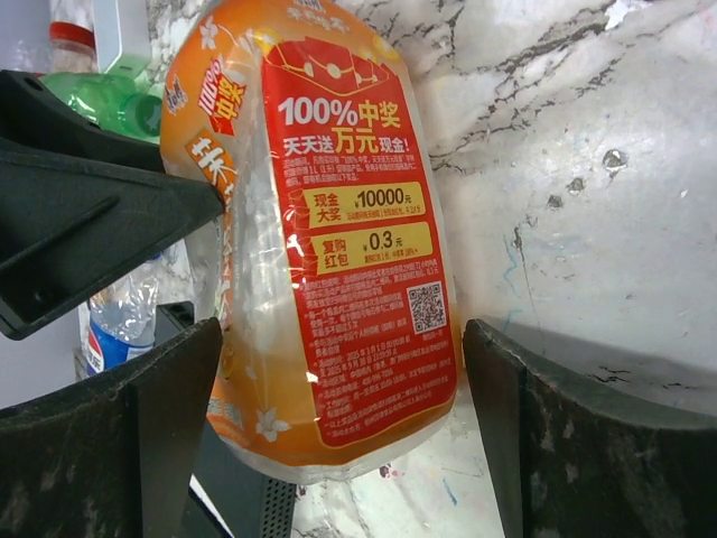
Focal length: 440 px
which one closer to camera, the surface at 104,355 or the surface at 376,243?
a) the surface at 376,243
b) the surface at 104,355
a

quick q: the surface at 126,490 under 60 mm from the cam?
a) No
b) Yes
a

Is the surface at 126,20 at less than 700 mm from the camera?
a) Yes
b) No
a

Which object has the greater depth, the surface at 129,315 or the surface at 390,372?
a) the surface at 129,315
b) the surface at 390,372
a

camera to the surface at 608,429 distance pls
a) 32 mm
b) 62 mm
b

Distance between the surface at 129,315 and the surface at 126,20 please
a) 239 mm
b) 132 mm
a

